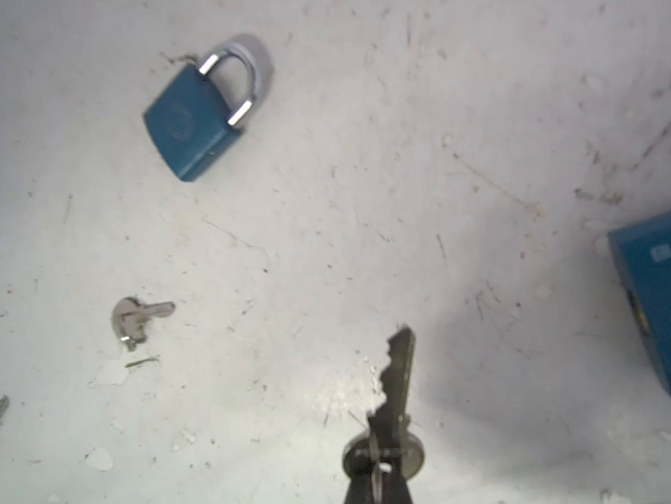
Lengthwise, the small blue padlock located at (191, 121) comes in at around 4.5 centimetres.
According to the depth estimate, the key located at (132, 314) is 15.6 centimetres from the camera.
